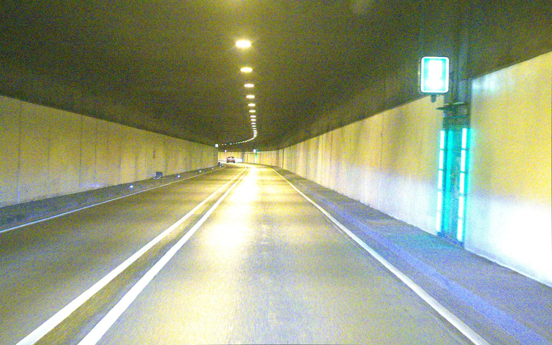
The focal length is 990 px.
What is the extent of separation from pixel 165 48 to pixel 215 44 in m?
2.14

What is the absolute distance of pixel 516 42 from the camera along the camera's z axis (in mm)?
13039

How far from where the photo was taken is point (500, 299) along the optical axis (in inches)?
412

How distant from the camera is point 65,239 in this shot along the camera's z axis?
17.4m

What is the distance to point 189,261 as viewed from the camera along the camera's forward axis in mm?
14728

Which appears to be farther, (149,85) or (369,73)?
(149,85)

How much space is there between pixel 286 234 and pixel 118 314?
35.4 ft

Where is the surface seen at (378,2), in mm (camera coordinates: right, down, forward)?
(2254, -3572, 21315)

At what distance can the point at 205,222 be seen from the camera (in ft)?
76.4

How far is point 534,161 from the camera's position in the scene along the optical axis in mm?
11835

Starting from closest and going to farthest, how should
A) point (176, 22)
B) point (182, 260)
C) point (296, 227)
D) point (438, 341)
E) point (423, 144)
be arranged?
point (438, 341), point (182, 260), point (423, 144), point (296, 227), point (176, 22)

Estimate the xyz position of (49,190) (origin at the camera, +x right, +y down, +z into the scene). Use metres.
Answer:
(-6.57, 0.63, 28.72)

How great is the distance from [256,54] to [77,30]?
6815 millimetres

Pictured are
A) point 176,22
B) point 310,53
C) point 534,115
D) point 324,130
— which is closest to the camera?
point 534,115

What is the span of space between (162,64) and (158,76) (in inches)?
216

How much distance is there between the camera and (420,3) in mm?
21870

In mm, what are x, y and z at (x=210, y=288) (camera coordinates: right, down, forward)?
(-745, 1401, 11615)

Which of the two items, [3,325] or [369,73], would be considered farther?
[369,73]

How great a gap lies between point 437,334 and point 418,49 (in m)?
13.8

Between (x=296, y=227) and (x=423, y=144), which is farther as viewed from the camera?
(x=296, y=227)

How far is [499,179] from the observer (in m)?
13.6

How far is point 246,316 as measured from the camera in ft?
31.8

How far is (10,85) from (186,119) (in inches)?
1985
